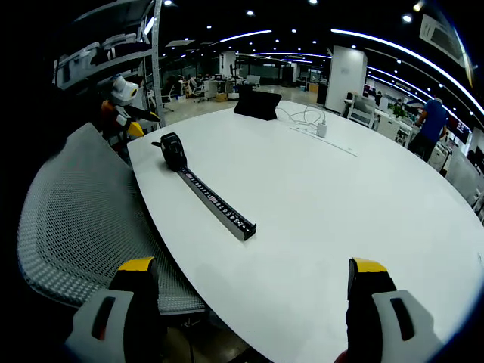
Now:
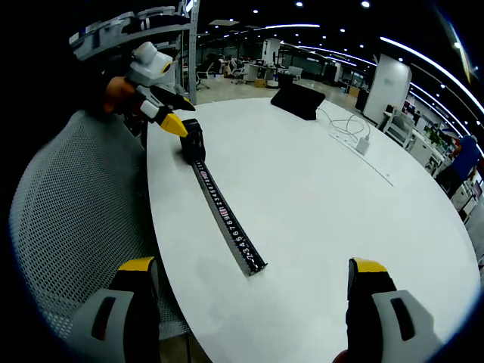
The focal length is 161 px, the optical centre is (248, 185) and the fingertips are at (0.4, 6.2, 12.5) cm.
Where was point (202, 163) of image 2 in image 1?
[185, 168]
